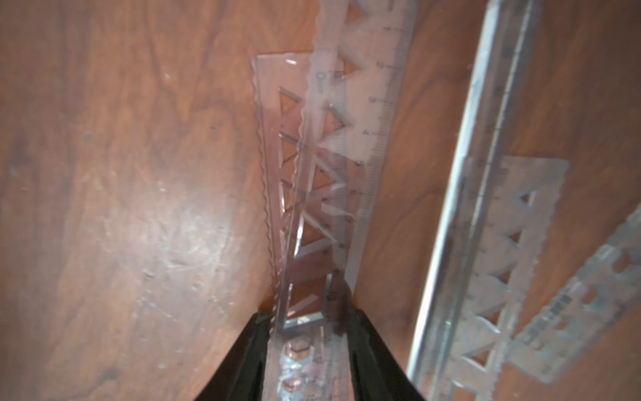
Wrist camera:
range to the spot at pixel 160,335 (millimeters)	95
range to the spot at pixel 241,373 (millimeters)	65
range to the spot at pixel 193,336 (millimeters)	95
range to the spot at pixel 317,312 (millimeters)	90
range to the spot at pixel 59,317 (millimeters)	92
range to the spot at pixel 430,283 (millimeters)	93
